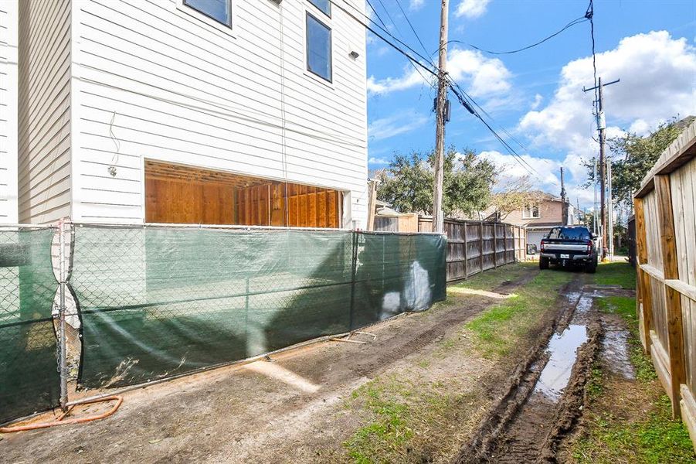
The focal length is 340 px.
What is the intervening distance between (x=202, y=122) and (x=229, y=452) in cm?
481

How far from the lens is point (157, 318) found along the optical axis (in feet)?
11.6

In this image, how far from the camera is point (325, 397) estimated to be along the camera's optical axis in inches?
135

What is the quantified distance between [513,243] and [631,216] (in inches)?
212

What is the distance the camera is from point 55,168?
15.6ft

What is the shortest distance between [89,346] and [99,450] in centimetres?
97

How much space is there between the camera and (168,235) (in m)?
3.64

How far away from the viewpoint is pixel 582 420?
9.95 feet

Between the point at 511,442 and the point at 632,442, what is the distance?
0.89 meters

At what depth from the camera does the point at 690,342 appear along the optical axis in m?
2.62

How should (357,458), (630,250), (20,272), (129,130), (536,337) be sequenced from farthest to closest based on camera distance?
1. (630,250)
2. (536,337)
3. (129,130)
4. (20,272)
5. (357,458)

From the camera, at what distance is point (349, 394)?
3.50 meters

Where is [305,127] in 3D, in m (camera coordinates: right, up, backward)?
(-0.91, 2.23, -7.29)

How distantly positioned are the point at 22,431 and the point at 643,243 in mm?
7324

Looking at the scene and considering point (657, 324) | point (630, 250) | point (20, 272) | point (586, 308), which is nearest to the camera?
point (20, 272)

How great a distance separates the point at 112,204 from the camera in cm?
453

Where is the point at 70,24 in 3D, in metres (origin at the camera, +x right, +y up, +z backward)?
(-3.51, 2.63, -4.31)

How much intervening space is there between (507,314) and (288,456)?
5800mm

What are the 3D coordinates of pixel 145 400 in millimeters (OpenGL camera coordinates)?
(-1991, -1653, -3350)

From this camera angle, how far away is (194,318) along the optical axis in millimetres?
3797

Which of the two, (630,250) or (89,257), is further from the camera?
(630,250)

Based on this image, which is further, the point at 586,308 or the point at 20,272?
the point at 586,308

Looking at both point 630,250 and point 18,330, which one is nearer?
point 18,330
